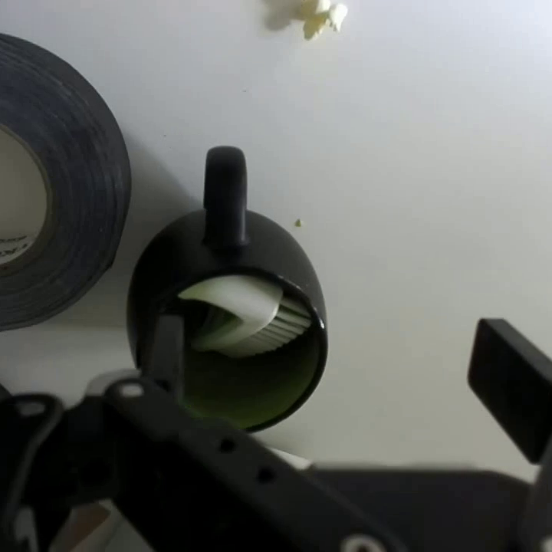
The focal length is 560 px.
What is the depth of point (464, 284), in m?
0.374
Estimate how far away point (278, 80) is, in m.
0.317
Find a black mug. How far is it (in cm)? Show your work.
Pixel: (224, 240)
Edges: (152, 239), (325, 352)
Size in pixels = sqrt((325 - 152)^2 + (352 - 239)^2) = 207 px
True size ≈ 10.4 cm
Distance = focal length * true size / size in pixels = 560 * 10.4 / 207 = 28.1 cm
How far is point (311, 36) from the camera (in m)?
0.304
